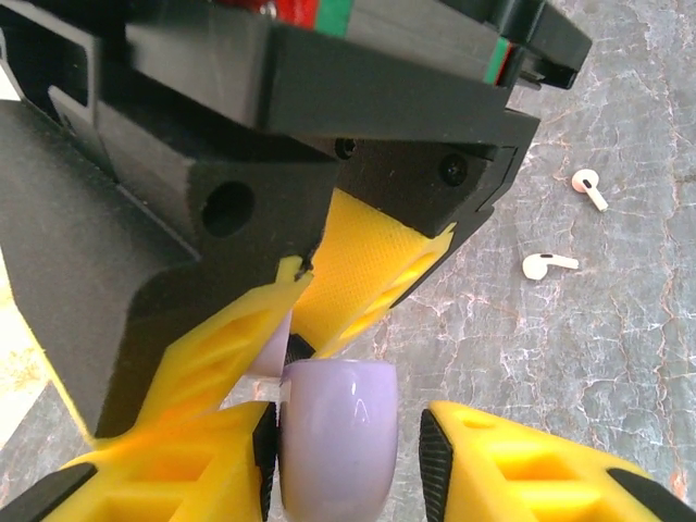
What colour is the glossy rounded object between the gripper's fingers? The glossy rounded object is lilac.
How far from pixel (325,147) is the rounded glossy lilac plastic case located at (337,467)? 6.4 cm.
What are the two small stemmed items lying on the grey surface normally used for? Listening to audio
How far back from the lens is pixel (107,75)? 4.6 cm.
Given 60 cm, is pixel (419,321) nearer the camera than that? Yes.
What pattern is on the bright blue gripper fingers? The fingers are yellow, not blue.
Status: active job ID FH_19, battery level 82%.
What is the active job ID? FH_19
